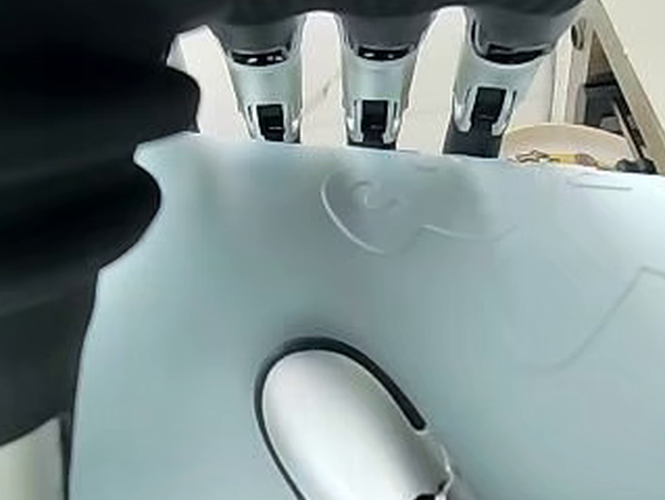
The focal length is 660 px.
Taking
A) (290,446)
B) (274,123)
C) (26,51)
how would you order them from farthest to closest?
1. (274,123)
2. (290,446)
3. (26,51)

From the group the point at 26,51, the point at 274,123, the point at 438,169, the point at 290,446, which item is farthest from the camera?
the point at 274,123

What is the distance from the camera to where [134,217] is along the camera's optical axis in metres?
0.064

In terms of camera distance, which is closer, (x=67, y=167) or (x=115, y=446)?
(x=67, y=167)

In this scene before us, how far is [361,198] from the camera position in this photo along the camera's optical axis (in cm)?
11.2

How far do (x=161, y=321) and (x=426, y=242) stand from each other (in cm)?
4.6

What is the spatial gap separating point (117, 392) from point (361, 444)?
0.039 metres

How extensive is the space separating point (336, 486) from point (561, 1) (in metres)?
0.074

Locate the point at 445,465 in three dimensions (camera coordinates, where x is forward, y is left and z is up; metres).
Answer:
(0.092, -0.016, -0.031)

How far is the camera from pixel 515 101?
0.509ft

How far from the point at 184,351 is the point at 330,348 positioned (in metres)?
0.023

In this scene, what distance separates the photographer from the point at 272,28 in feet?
0.422

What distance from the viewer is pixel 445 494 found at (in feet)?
0.293

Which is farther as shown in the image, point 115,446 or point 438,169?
point 438,169

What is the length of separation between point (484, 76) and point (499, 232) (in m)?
0.041

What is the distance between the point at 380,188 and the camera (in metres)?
0.116

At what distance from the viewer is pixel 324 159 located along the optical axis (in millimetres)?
116

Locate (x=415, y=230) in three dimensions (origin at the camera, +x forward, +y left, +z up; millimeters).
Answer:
(113, -14, 3)

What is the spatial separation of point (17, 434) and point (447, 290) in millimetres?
71

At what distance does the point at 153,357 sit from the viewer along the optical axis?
0.330ft

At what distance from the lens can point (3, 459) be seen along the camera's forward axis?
0.065m

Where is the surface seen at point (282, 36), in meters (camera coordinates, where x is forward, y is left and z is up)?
(0.136, 0.010, 0.043)

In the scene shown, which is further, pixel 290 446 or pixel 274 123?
pixel 274 123
